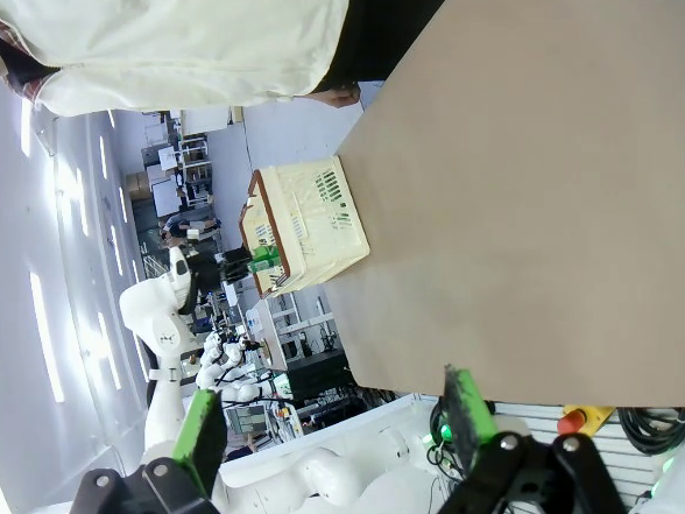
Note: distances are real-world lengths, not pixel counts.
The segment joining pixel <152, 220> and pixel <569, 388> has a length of 221.8 in.
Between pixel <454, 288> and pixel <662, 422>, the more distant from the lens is pixel <454, 288>.
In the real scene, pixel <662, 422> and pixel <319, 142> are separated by 115.2 in, point to point.
